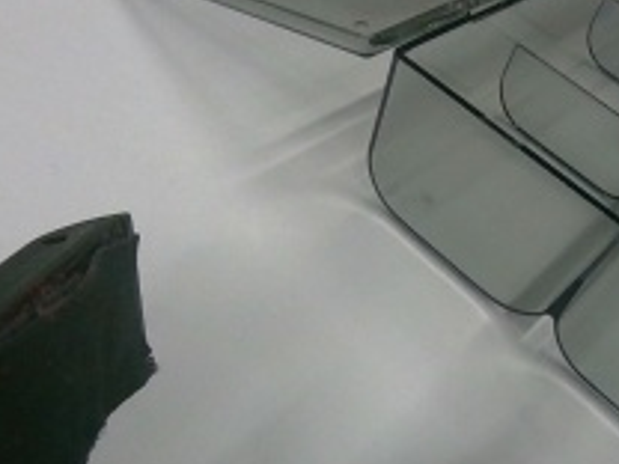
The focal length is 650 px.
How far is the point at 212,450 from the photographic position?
12.7 centimetres

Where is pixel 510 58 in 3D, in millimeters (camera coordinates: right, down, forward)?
(62, -53, 191)

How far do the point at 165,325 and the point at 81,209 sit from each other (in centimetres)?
3.7

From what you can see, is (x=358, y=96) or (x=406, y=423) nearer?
(x=406, y=423)

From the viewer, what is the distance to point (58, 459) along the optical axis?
0.238 feet

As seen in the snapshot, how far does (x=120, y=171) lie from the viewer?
0.166 m

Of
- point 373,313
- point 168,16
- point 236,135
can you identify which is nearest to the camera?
point 373,313

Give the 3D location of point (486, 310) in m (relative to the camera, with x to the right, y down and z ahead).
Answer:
(0.044, 0.019, 0.155)

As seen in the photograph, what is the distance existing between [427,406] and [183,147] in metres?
0.091

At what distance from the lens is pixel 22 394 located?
0.216 ft

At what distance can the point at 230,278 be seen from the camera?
152 mm

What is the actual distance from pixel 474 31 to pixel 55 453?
0.133 m

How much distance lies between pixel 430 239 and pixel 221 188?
0.054 meters

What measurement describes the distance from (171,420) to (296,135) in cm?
8.7

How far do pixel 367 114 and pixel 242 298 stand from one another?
0.075 meters

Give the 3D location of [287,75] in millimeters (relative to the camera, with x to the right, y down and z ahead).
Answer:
(-6, -48, 199)

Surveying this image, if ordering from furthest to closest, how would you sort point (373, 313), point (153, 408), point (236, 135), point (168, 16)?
point (168, 16) > point (236, 135) > point (373, 313) > point (153, 408)

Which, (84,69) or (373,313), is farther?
(84,69)

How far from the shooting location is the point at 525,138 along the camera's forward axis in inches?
7.70

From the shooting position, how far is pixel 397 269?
15.9cm

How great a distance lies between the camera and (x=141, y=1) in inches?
8.30

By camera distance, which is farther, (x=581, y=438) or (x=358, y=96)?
(x=358, y=96)

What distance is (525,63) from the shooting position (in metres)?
0.206
